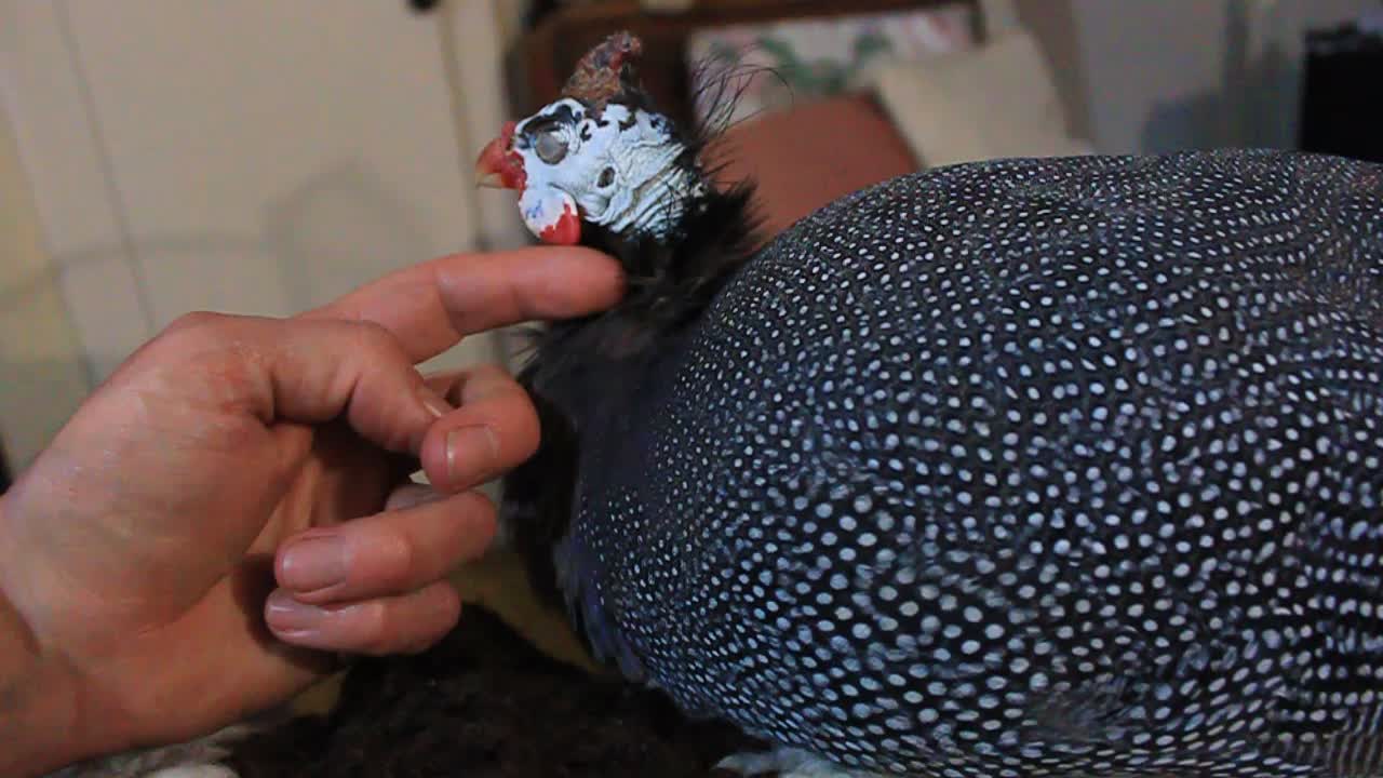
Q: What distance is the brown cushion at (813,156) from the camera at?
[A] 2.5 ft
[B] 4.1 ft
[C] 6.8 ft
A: C
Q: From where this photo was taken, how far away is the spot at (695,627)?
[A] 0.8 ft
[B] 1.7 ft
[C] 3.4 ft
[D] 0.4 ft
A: C
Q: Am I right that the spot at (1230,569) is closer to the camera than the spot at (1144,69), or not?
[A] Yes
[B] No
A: A
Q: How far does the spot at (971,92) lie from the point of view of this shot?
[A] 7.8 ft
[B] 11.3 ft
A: A
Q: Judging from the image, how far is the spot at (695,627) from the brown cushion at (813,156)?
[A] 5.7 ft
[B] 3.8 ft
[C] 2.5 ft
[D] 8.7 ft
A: B
